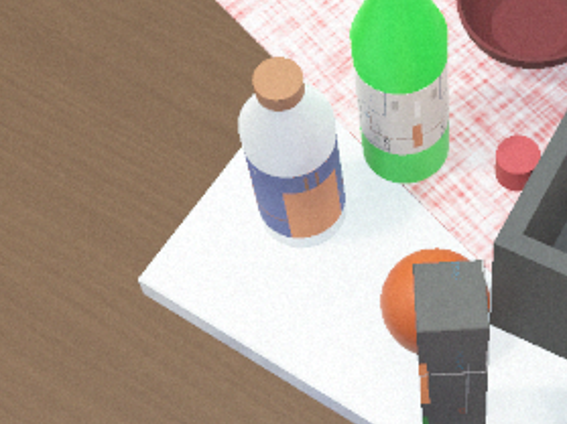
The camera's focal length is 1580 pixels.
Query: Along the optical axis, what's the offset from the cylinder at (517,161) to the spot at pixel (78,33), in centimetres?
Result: About 89.1cm.
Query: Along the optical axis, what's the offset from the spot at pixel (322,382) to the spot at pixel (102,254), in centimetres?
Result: About 77.6cm.
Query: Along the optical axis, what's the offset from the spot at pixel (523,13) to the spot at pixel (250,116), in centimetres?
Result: About -16.6cm.
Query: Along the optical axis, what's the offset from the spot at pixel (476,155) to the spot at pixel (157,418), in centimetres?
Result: About 61.4cm.
